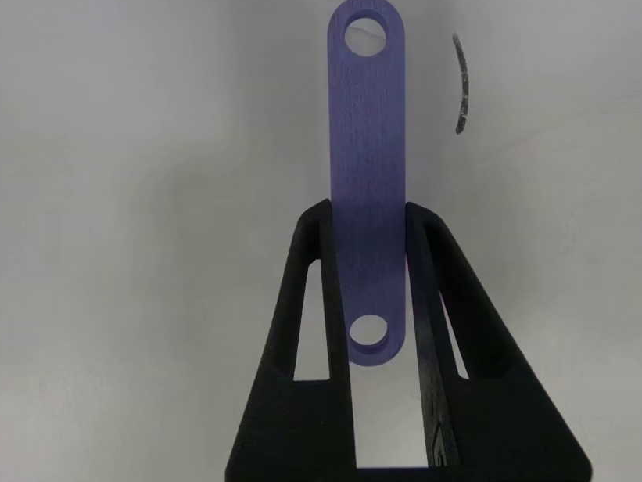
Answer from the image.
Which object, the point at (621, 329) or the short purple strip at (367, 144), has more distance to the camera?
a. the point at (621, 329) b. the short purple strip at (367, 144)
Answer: a.
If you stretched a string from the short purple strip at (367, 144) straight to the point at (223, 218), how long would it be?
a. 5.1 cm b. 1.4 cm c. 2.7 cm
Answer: a.
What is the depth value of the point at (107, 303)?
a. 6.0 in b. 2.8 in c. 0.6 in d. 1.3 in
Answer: a.
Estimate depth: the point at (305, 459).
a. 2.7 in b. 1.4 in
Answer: a.
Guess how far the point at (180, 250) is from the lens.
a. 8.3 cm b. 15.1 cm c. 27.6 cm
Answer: b.
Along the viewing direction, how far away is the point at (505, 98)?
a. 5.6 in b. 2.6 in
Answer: a.
